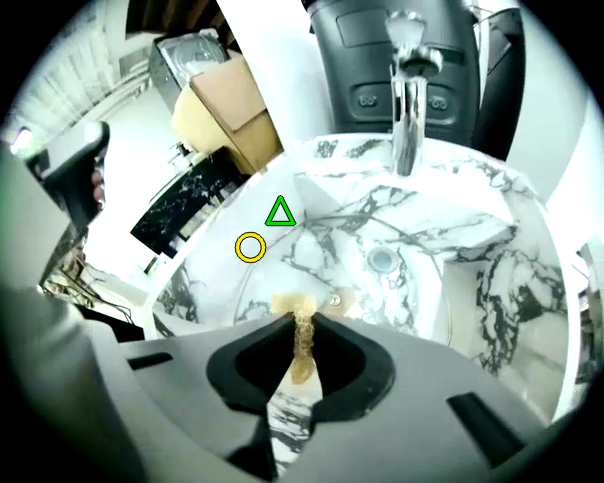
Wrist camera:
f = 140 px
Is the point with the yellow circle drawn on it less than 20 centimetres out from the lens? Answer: no
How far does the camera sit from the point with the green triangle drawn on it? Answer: Depth: 27.4 centimetres.
